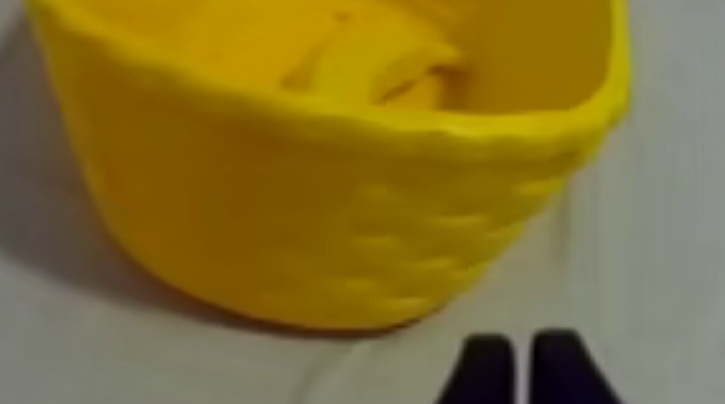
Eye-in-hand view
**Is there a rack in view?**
No

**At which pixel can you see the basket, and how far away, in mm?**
293,214, 290 mm

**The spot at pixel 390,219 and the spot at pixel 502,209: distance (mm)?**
36

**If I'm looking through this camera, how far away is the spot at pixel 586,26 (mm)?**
334

